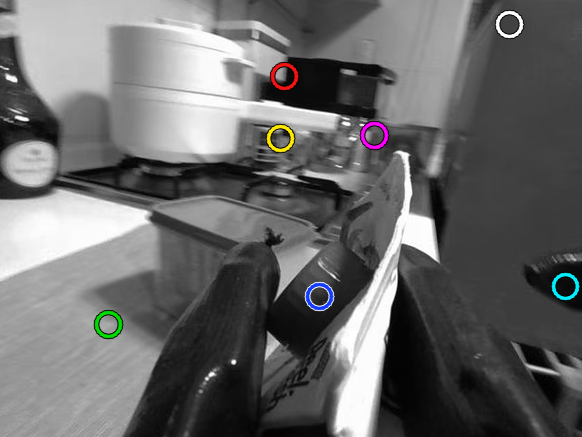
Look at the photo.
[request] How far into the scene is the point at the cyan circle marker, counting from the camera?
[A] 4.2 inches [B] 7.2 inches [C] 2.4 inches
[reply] [B] 7.2 inches
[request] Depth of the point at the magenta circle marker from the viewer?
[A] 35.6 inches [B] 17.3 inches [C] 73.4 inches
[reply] [A] 35.6 inches
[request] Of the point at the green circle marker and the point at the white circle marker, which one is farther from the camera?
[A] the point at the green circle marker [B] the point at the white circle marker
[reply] [B] the point at the white circle marker
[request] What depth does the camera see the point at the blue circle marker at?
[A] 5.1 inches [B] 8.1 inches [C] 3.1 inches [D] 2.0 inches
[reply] [C] 3.1 inches
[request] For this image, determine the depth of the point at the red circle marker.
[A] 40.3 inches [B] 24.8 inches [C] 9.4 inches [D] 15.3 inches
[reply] [A] 40.3 inches
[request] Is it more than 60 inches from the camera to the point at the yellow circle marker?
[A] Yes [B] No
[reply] [B] No
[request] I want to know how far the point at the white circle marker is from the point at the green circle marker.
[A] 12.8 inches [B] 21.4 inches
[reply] [B] 21.4 inches
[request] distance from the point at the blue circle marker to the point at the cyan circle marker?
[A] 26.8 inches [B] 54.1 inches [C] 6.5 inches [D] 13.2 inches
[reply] [C] 6.5 inches
